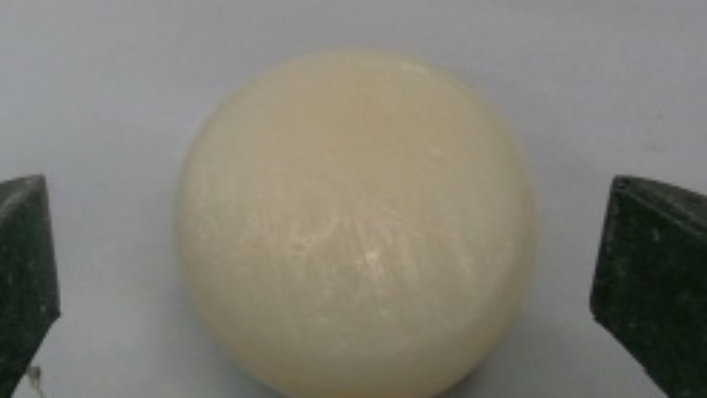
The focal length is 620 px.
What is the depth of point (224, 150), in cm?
11.0
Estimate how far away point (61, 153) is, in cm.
15.4
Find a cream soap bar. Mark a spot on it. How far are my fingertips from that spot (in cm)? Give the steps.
Where the fingertips would meet: pixel (323, 207), depth ≈ 11.2 cm
Cream soap bar: pixel (356, 221), depth ≈ 10.3 cm
Forward = object depth - fingertip depth = 10.3 - 11.2 = -0.9 cm
Right of the fingertips ≈ 0.5 cm
Down from the fingertips ≈ 0.2 cm
Distance = √(forward² + right² + down²) = √((-0.9)² + 0.5² + 0.2²) = 1.0 cm
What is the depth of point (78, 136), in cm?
15.5
